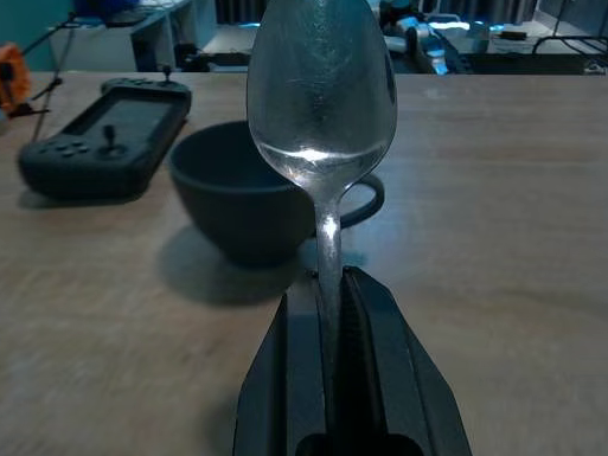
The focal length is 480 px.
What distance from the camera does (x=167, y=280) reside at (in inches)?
11.14

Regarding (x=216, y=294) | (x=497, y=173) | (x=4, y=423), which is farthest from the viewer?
(x=497, y=173)

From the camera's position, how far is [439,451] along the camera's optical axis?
66mm

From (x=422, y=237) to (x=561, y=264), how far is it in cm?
8.2

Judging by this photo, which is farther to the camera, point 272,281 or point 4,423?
point 272,281

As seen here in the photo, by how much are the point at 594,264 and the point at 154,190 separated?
30.8cm

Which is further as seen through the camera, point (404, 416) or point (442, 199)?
point (442, 199)

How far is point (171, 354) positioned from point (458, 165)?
289mm

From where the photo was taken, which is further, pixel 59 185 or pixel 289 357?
pixel 59 185

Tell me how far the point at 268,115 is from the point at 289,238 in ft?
0.44

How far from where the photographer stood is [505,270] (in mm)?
293

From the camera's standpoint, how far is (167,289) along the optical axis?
0.905 feet

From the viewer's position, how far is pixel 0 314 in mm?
253

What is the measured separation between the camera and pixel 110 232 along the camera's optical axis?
324 mm

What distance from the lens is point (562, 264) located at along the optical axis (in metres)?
0.30

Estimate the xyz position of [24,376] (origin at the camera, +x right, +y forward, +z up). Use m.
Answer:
(-0.131, 0.221, -0.069)

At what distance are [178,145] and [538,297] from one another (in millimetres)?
216

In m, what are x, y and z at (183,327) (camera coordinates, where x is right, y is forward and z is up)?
(-0.063, 0.252, -0.052)

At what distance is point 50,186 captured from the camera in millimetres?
353

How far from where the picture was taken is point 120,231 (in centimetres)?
32.5

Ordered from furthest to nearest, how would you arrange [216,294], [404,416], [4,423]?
1. [216,294]
2. [4,423]
3. [404,416]

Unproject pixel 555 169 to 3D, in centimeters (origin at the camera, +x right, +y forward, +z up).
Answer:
(20.8, 41.5, 4.8)

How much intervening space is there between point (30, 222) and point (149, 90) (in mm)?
222
